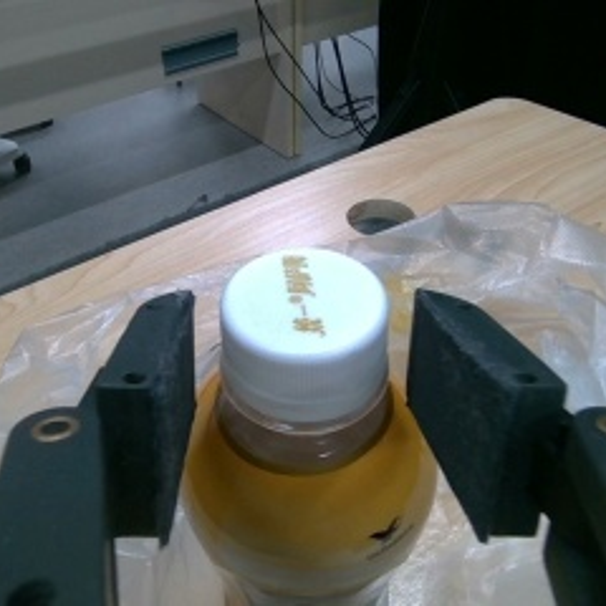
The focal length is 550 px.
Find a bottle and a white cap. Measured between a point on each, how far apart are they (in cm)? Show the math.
Bottle: pixel (309, 460), depth ≈ 8.4 cm
White cap: pixel (306, 372), depth ≈ 7.4 cm
Gap across the image ≈ 1.5 cm
Depth gap = 8.4 − 7.4 = 1.0 cm
Distance = √(gap across the image² + depth gap²) = √(1.5² + 1.0²) = 1.8 cm
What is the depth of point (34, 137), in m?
1.910
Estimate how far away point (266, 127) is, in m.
1.745
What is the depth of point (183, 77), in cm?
137.8
